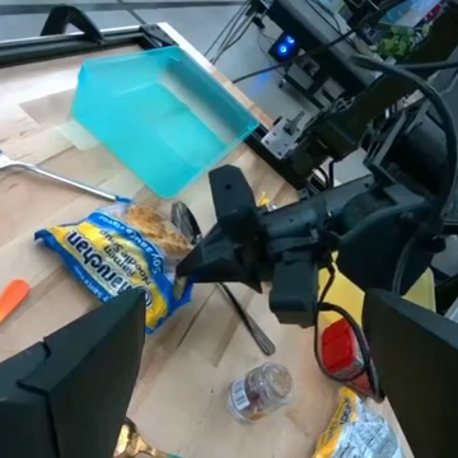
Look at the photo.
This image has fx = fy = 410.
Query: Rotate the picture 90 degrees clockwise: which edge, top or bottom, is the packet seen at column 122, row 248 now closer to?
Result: top
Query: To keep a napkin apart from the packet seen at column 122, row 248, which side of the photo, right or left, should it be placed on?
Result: right
